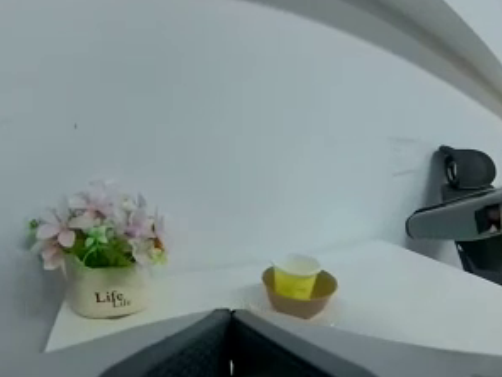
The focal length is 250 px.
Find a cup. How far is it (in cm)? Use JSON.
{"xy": [294, 272], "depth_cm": 36.5}
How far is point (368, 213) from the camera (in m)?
0.689
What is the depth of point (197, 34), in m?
0.442
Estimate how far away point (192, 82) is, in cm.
45.4
